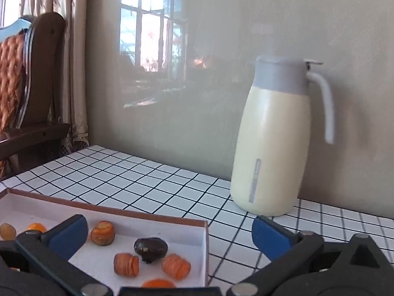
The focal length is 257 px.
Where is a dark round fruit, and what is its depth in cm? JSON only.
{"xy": [150, 247], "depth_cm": 30.5}
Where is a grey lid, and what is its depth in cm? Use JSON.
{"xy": [281, 75], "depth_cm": 36.3}
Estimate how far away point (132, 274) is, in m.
0.28
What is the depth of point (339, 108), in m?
0.43
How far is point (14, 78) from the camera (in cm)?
62.1
